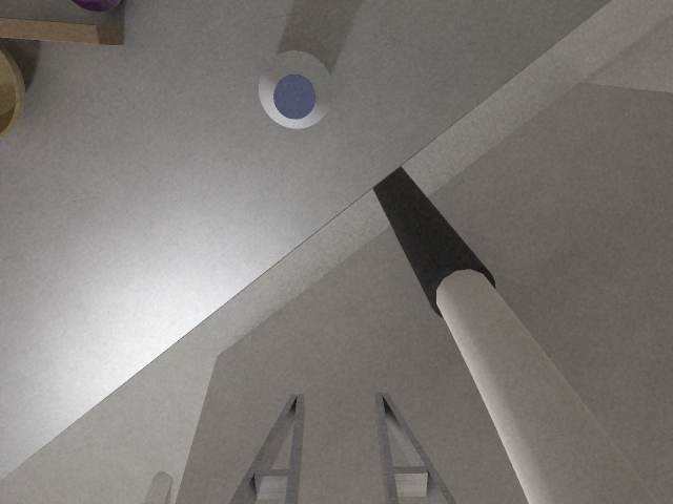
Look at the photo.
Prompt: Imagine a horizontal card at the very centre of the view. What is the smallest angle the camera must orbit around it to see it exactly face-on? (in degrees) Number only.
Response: 24

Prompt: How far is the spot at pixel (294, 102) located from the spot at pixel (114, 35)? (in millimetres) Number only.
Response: 253

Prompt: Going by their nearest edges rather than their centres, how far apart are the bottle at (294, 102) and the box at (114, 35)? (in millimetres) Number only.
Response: 153

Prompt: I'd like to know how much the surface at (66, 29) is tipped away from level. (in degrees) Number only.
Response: 0

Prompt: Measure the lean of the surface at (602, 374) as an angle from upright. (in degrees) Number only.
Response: 0

